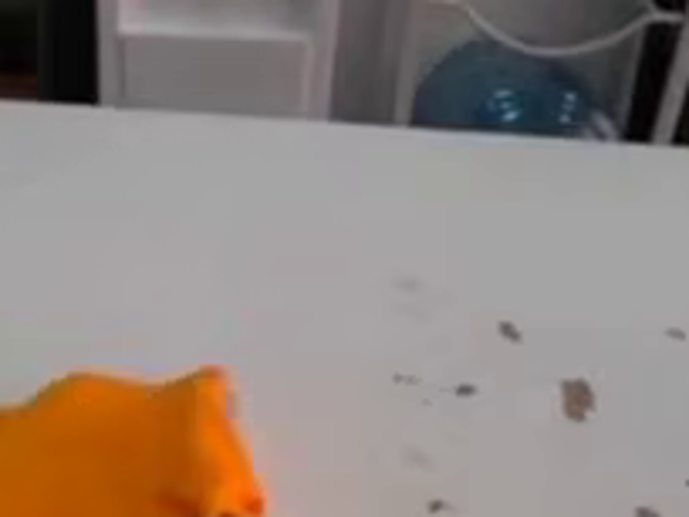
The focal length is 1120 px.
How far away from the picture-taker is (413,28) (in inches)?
66.48

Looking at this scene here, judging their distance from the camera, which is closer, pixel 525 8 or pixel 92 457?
pixel 92 457

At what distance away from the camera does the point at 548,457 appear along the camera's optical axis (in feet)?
0.944

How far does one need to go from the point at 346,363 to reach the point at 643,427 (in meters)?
0.077

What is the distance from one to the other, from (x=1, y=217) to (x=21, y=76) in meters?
1.435

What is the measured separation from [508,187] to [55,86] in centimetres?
123.8

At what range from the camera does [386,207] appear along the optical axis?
38.2 centimetres

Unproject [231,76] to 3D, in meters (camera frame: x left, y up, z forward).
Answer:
(0.144, 0.226, 1.393)

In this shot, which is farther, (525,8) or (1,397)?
(525,8)

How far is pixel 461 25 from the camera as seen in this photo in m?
1.690

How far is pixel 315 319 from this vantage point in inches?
12.86

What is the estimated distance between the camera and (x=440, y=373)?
1.023ft

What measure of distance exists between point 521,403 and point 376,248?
0.079 m

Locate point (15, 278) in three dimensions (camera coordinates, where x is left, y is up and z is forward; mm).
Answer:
(99, -6, 327)

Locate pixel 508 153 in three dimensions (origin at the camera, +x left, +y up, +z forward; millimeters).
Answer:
(-57, 38, 423)

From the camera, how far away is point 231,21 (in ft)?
4.523

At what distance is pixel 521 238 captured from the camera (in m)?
0.373

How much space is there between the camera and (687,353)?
0.331m

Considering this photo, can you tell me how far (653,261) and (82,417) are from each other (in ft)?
0.629

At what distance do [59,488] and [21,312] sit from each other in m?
0.074
